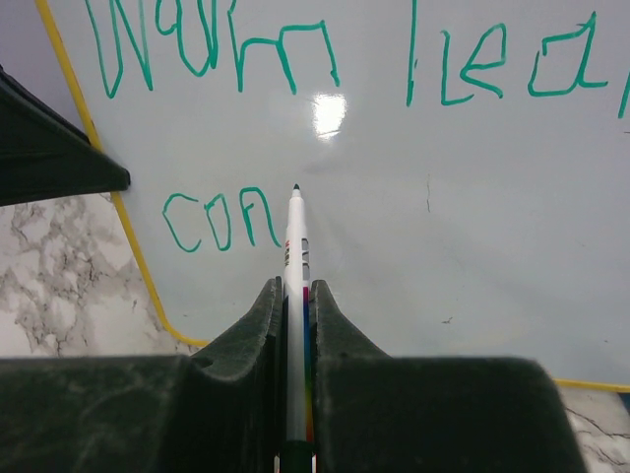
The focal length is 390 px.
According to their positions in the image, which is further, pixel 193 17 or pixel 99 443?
pixel 193 17

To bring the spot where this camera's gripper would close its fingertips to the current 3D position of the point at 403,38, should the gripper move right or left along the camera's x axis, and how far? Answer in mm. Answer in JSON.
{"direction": "right", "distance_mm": 43}

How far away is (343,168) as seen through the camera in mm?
207

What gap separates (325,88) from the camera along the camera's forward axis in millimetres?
185

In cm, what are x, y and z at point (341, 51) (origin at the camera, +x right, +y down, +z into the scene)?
(1.0, -8.5, 17.5)

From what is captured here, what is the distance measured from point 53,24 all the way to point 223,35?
0.089 metres

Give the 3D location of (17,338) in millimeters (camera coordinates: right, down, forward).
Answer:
(-291, 96, 368)

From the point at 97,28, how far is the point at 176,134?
60 millimetres

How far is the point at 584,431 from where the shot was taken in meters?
0.257

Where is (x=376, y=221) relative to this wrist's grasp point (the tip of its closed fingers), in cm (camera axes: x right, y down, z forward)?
(3.9, -3.0, 7.3)

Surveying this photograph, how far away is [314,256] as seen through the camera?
243 mm

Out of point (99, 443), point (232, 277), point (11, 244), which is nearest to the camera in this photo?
point (99, 443)

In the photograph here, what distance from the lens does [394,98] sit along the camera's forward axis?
7.18 inches

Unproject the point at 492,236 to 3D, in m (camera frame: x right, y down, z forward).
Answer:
(0.098, -0.001, 0.215)

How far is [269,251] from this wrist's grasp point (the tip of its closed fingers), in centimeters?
10.2

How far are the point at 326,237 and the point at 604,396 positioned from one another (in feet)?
0.741

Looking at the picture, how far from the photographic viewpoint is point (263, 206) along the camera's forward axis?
22.9 centimetres

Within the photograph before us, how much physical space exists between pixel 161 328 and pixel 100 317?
6.8 cm

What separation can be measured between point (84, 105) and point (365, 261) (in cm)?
18.4

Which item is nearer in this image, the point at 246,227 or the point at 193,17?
the point at 193,17

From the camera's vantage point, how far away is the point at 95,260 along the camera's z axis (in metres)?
0.402

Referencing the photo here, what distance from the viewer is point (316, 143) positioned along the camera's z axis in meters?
0.201

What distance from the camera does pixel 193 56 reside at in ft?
0.612

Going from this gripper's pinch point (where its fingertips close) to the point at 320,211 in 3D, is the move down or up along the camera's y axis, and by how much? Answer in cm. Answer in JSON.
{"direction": "up", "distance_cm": 3.6}

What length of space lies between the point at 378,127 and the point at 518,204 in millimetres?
85

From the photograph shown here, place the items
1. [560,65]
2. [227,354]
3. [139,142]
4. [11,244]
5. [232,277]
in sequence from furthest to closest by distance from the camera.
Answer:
1. [11,244]
2. [232,277]
3. [139,142]
4. [560,65]
5. [227,354]
